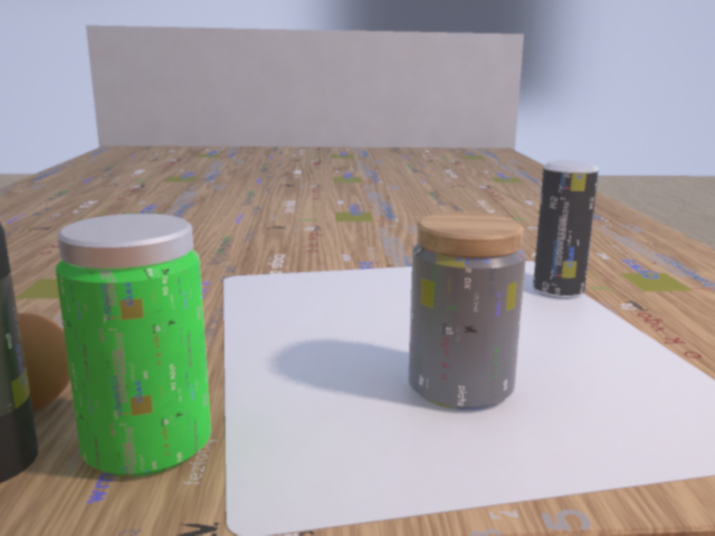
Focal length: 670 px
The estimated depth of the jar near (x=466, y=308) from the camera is 0.434 m.
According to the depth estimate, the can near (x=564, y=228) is 0.651 m from the camera.
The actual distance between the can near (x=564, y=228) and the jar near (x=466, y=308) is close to 0.262 m.
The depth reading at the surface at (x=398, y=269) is 0.768 m.
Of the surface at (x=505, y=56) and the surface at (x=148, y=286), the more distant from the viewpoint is the surface at (x=505, y=56).
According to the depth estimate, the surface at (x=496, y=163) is 1.552 m from the camera.
